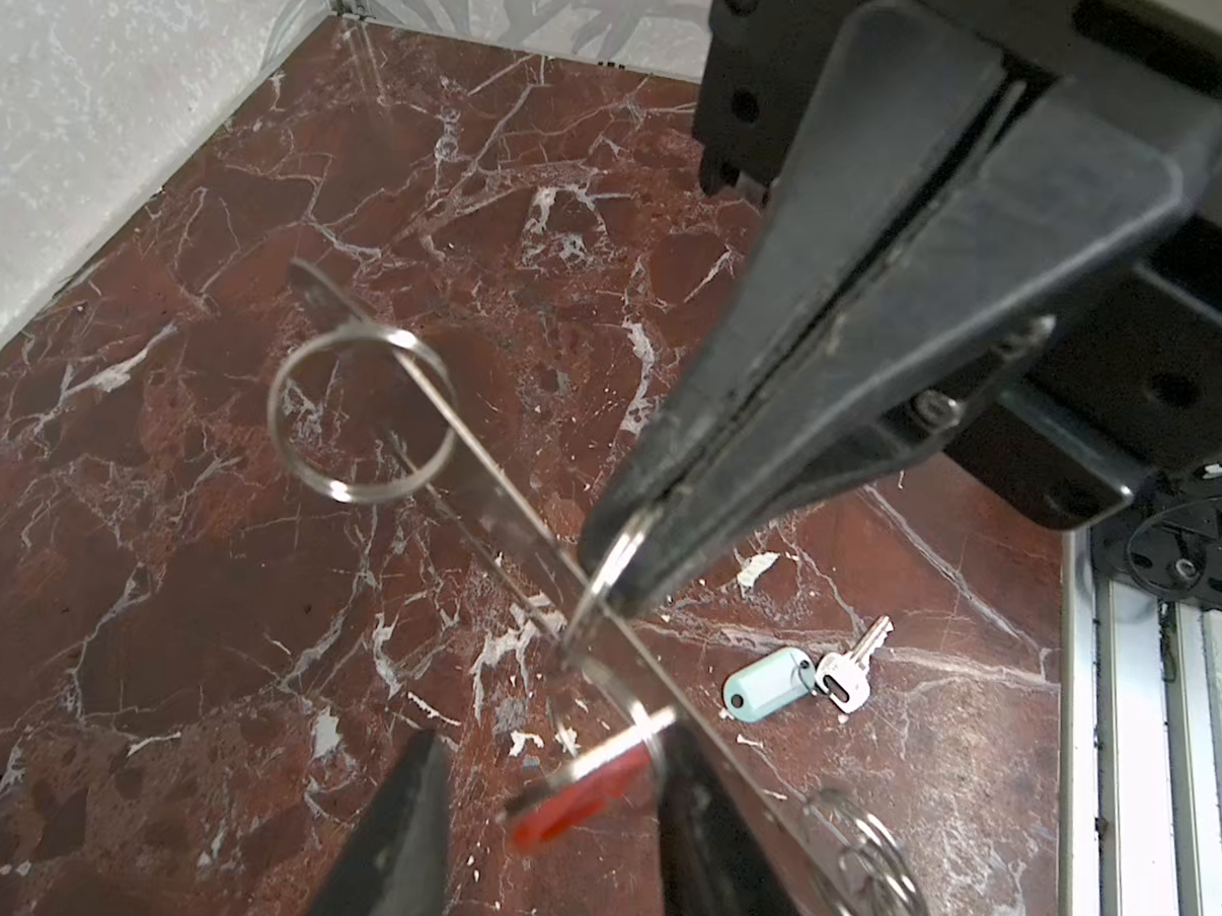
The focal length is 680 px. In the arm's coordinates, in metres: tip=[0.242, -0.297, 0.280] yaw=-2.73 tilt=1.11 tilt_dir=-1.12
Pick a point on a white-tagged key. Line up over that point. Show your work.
White-tagged key: pixel (841, 669)
Where the gripper would land: (592, 881)
Error right in the picture ≈ 0.131 m
Error up in the picture ≈ 0.083 m
Picture right, in the arm's axes = (cos(yaw), sin(yaw)) = (cos(-2.73), sin(-2.73)) = (-0.916, -0.400)
Picture up, in the arm's axes = (-sin(yaw), cos(yaw)) = (0.400, -0.916)
Move = error right · picture right + error up · picture up = 0.131 · (-0.916, -0.400) + 0.083 · (0.400, -0.916) = (-0.087, -0.128) m
Goal = tip + move = (0.242, -0.297) + (-0.087, -0.128) = (0.155, -0.425) m
Length of the move = √((-0.087)² + (-0.128)²) = 0.155 m
Already lined up (within 0.02 m)? 0.155 ≥ 0.02, so no
